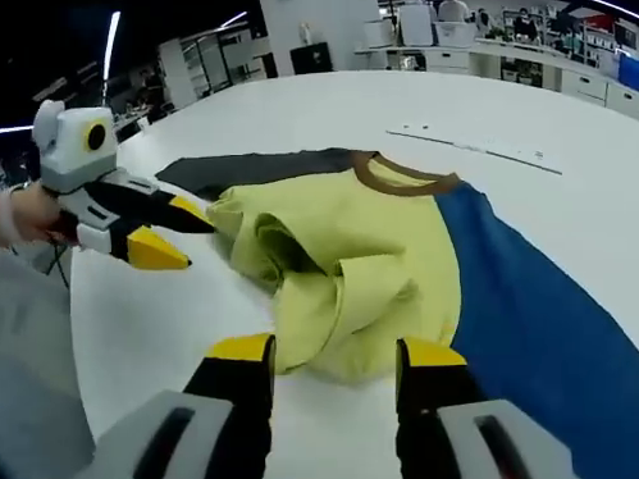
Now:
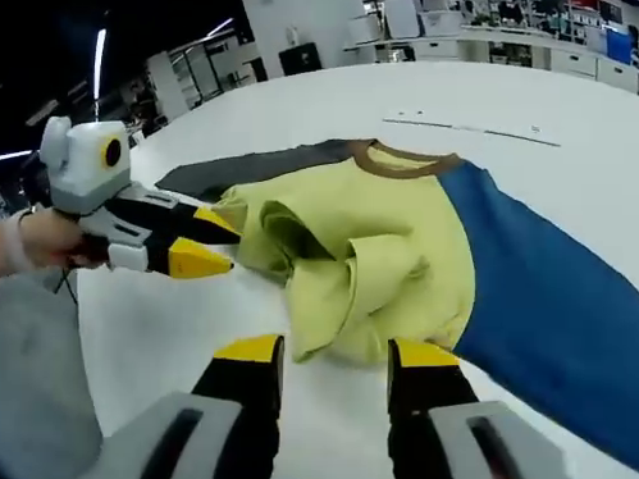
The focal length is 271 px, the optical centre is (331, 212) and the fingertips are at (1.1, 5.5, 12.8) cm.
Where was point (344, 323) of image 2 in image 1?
[328, 340]
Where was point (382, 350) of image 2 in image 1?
[363, 369]
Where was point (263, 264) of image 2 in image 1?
[255, 271]
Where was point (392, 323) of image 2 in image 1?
[377, 342]
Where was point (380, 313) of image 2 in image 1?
[366, 331]
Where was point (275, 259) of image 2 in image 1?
[267, 268]
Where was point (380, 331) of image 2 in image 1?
[365, 349]
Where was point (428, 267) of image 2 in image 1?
[416, 289]
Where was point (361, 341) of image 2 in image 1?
[344, 359]
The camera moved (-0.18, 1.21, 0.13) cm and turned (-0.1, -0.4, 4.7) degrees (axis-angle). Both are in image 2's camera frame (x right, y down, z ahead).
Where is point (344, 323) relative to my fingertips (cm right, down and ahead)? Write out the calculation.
Same point in image 1: (328, 340)
Lens distortion: too large to triangulate
Estimated depth ≈ 14.4 cm
Right of the camera ≈ 0.7 cm
Down from the camera ≈ 6.3 cm
From the fingertips = (right, down, depth) − fingertips = (0.7, 6.3, 14.4) − (1.1, 5.5, 12.8) = (-0.4, 0.8, 1.6) cm
Between the fingers? no
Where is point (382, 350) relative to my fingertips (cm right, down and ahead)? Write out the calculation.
Same point in image 1: (363, 369)
Lens distortion: too large to triangulate
Estimated depth ≈ 14.2 cm
Right of the camera ≈ 3.0 cm
Down from the camera ≈ 8.1 cm
From the fingertips = (right, down, depth) − fingertips = (3.0, 8.1, 14.2) − (1.1, 5.5, 12.8) = (1.9, 2.6, 1.4) cm
Between the fingers? no
